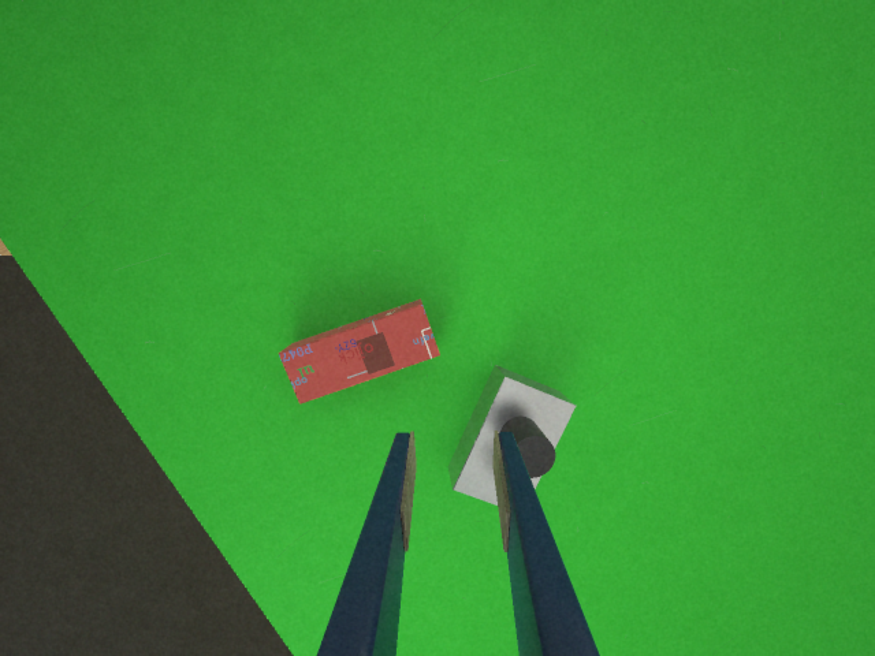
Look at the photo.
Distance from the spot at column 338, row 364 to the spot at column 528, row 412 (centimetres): 11
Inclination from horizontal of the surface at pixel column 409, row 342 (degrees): 0
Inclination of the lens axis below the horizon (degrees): 80
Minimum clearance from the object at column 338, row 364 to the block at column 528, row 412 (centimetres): 4
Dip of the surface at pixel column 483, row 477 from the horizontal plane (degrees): 0
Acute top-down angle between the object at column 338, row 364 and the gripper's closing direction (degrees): 17
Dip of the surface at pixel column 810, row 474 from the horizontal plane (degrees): 0
